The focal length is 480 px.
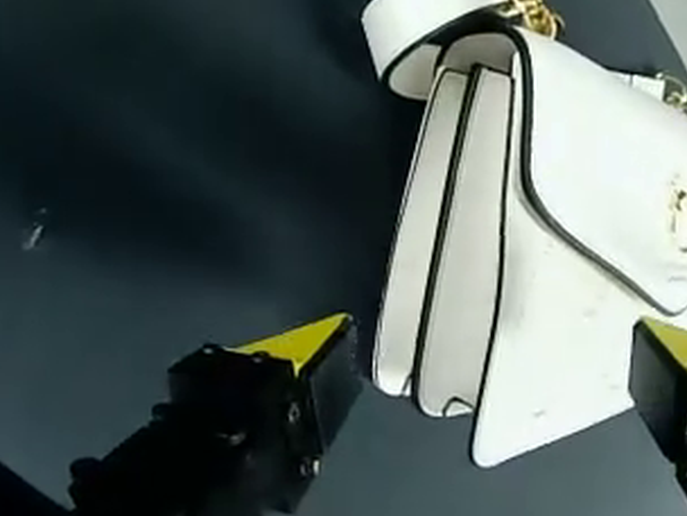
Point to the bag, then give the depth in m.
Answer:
[561, 218], 0.124 m

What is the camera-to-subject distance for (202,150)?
0.494 feet

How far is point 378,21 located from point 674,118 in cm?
12.6

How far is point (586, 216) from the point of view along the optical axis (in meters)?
0.129

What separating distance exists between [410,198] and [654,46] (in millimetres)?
196

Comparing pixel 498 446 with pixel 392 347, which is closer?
pixel 498 446

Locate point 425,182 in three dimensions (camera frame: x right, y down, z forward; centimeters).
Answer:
(2.9, -2.7, 16.5)

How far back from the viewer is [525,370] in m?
0.132

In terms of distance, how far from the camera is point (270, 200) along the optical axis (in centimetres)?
16.4

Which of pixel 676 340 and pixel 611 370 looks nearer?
pixel 676 340

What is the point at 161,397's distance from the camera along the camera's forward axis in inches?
6.49

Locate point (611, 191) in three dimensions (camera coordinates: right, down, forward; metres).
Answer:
(0.084, -0.019, 0.133)

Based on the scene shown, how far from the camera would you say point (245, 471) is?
0.069m

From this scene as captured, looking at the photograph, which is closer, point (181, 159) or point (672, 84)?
point (181, 159)

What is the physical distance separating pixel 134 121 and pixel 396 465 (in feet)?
0.588

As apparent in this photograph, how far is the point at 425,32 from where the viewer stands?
0.117 meters

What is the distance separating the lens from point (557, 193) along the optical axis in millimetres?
123

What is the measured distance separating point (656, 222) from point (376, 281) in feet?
0.356
